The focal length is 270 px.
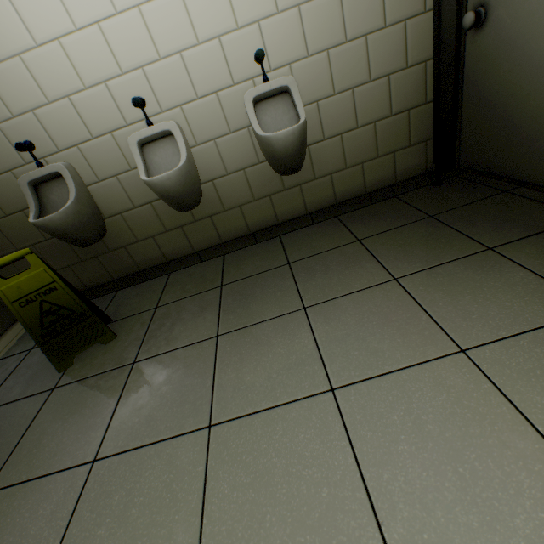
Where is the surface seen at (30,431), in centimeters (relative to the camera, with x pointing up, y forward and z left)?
(-79, 134, 119)

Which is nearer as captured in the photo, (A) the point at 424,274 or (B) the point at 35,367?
(A) the point at 424,274

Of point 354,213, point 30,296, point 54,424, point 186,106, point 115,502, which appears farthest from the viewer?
point 354,213

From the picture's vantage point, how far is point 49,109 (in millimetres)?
1709

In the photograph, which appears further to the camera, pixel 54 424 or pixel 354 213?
pixel 354 213

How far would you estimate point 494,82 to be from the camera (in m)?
1.42

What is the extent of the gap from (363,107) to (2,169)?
2.51m

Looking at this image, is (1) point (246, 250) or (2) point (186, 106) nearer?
(2) point (186, 106)

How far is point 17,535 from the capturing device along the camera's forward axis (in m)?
0.95

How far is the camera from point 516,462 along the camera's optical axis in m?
0.72

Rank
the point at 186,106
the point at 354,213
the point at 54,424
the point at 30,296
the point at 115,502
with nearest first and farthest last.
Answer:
1. the point at 115,502
2. the point at 54,424
3. the point at 30,296
4. the point at 186,106
5. the point at 354,213

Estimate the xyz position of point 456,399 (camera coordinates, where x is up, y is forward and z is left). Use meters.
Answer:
(-0.41, 0.88, -0.60)

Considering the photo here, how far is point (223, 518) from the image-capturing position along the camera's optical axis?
0.81 m

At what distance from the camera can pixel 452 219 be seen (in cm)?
172

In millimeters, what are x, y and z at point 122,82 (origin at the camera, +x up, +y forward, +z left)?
(1171, 1684, 923)

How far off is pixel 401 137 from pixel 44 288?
2569 mm

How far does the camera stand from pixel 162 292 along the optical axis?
2113mm

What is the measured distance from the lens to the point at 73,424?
1292 millimetres

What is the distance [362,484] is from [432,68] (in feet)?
7.81

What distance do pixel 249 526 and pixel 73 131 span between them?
2.29 meters

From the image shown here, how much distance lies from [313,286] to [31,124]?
6.75ft

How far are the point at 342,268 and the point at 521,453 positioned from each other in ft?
3.56

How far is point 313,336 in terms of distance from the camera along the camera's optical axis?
4.22 feet
